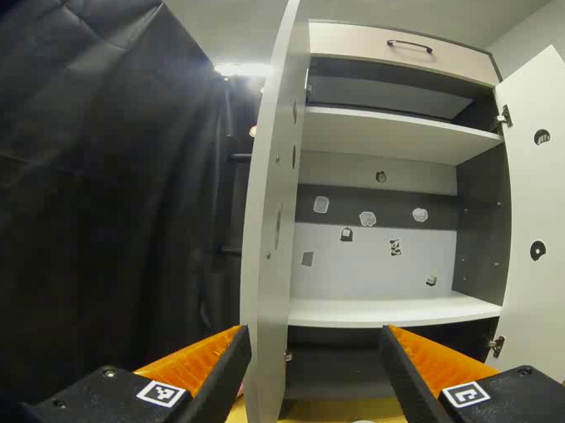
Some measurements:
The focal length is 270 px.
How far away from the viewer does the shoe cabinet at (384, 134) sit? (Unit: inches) 20.7 in
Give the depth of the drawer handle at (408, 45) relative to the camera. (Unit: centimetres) 47.8 cm
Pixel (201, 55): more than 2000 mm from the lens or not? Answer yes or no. No
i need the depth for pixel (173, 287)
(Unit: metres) 0.865 m
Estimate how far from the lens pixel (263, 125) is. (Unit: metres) 0.210 m
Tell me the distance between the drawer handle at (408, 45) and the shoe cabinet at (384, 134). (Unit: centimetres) 29.4 cm
